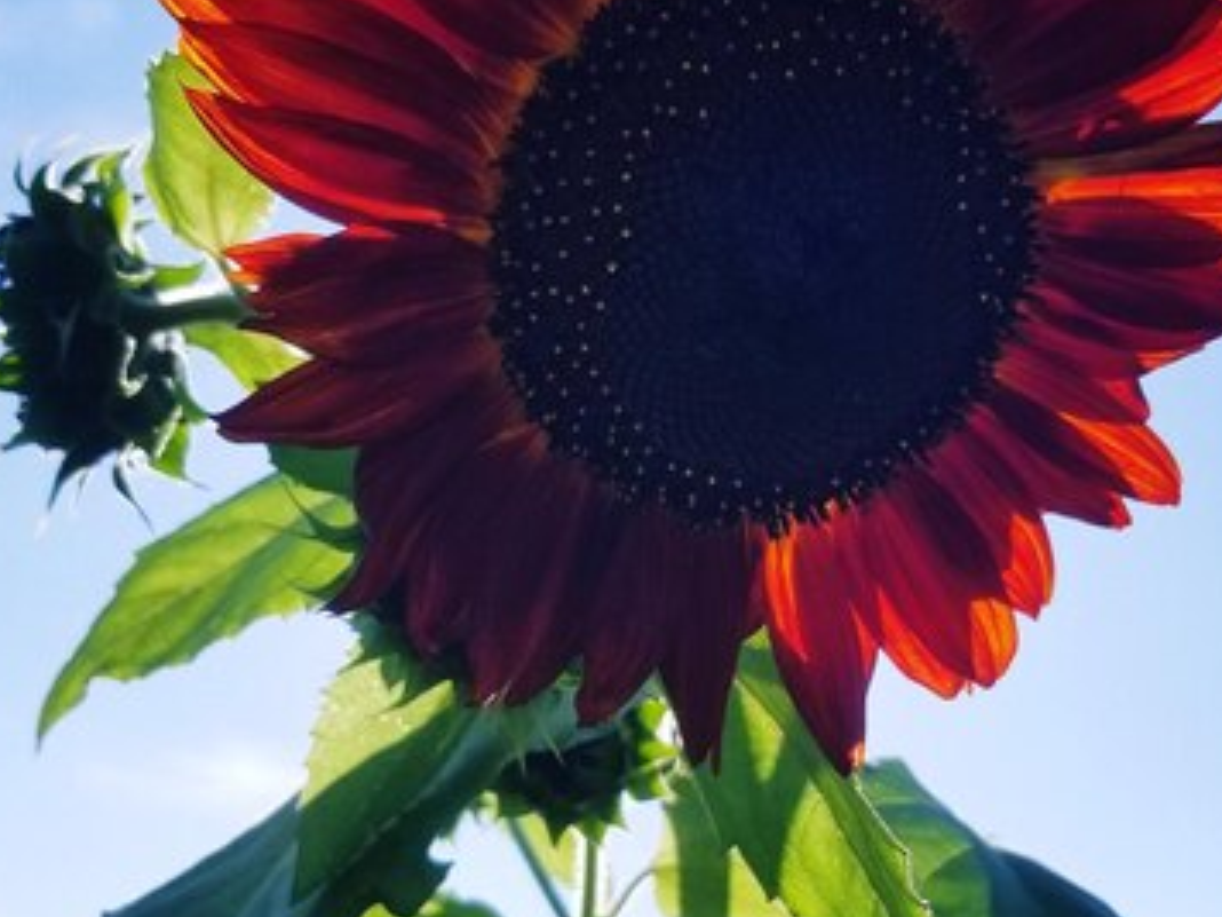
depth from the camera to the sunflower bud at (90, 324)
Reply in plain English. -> About 462 mm from the camera.
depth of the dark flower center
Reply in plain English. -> About 444 mm from the camera.
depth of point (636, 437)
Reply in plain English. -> About 461 mm from the camera.
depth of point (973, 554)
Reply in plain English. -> About 469 mm from the camera.
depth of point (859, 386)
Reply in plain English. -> About 462 mm from the camera.
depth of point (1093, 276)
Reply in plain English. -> About 456 mm from the camera.
